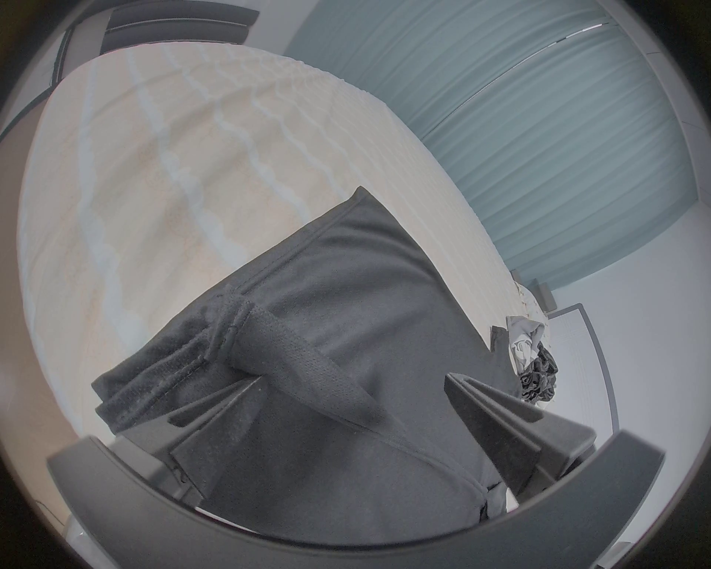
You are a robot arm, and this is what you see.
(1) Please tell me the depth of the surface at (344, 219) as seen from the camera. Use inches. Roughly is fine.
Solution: 8
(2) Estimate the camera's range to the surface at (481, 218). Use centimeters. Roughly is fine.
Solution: 130
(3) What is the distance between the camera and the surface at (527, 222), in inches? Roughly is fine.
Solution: 44
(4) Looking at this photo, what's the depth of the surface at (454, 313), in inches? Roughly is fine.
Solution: 11
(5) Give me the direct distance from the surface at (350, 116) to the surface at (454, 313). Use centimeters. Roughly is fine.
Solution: 49
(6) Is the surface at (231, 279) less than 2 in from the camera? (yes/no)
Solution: no
